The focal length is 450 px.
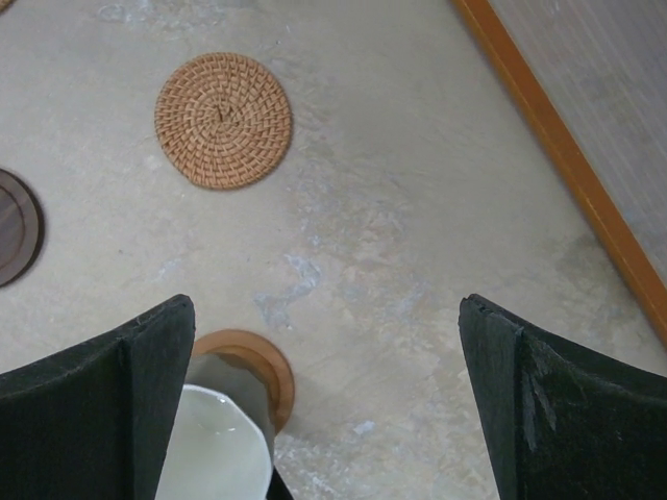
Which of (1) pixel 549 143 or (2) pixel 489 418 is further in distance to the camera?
(1) pixel 549 143

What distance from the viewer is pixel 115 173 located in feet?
1.078

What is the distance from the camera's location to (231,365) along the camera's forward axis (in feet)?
0.910

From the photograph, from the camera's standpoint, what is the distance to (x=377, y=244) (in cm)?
33.9

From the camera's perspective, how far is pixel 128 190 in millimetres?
329

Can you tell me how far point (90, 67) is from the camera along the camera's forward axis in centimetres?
32.9

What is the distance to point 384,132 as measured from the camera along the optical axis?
341 mm

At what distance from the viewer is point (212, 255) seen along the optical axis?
1.089ft

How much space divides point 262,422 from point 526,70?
29.5 cm

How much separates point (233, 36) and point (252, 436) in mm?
277

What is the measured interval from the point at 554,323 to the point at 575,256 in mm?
54

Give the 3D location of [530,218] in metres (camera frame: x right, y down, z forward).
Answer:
(0.151, -0.024, 0.346)

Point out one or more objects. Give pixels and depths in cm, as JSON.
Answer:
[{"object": "black cup", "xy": [212, 450], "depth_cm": 22.2}]

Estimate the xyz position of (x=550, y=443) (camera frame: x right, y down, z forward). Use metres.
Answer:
(0.043, 0.038, 0.088)

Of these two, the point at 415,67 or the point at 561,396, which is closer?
the point at 561,396

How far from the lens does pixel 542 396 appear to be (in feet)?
0.302

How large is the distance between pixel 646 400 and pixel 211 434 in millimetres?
199

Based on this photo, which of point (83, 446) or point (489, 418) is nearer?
point (83, 446)
